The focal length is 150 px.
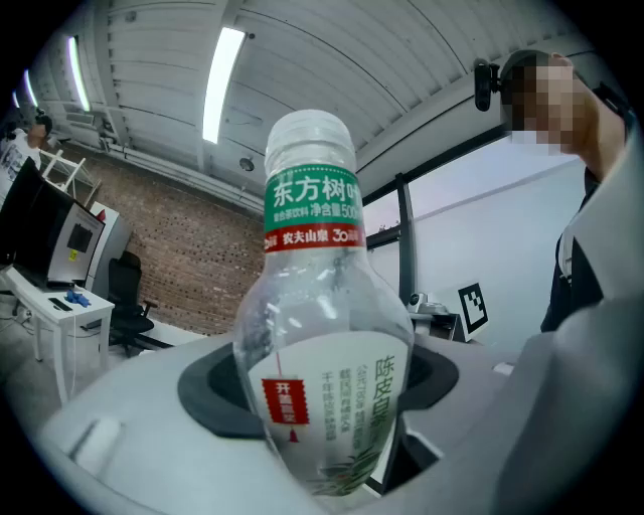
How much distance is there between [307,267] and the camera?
0.221 ft

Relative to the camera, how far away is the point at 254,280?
7.811ft

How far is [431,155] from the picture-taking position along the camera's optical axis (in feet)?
3.87

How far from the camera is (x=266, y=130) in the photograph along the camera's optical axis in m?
1.44

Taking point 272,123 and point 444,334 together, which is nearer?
point 444,334

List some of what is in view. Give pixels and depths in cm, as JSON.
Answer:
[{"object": "bottle", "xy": [323, 332], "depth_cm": 5.2}]

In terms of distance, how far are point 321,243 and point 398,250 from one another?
139.3cm

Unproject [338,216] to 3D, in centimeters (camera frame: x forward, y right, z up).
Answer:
(7.3, 0.8, 1.9)

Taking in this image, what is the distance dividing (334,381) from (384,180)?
6.437 ft

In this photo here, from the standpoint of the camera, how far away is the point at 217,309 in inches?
77.61

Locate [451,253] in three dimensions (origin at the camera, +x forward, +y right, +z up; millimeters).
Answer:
(889, 922, 13)

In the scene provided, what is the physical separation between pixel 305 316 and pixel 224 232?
2726 mm

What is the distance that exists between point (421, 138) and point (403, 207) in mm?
739

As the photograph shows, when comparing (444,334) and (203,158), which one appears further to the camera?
(203,158)

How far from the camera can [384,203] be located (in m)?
1.63

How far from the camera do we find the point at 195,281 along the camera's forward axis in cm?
186.7

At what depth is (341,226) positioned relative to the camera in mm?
73

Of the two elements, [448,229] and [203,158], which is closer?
[448,229]
